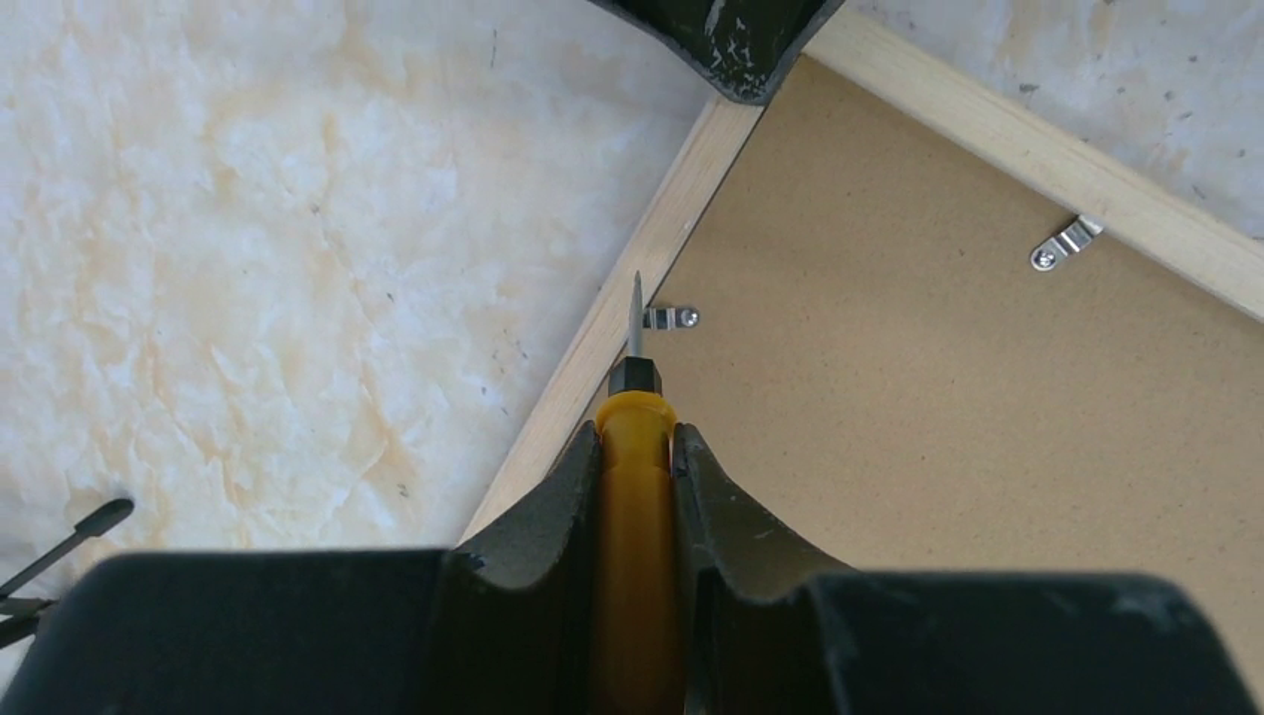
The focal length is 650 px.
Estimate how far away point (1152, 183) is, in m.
0.173
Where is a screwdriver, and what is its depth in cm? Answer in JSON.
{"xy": [638, 644], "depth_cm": 9.1}
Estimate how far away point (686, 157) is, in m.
0.201
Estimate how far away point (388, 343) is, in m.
0.269
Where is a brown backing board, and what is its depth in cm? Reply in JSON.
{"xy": [977, 413], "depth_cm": 20.6}
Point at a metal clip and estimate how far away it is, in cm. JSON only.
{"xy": [1081, 231], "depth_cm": 18.5}
